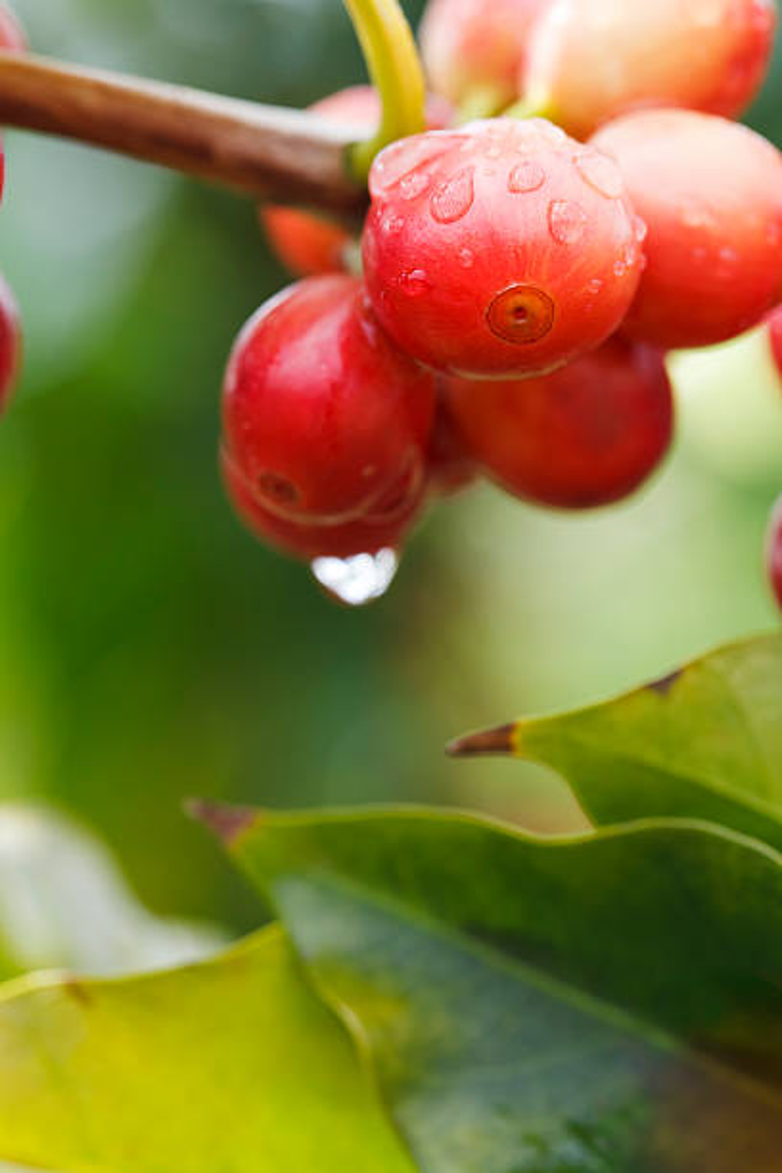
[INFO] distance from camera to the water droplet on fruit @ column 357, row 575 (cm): 12.7
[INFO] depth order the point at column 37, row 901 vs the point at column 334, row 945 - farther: point at column 37, row 901
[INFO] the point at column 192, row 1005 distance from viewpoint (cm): 11.7
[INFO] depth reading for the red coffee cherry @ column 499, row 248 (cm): 10.0
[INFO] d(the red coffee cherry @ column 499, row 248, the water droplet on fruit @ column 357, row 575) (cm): 3.1
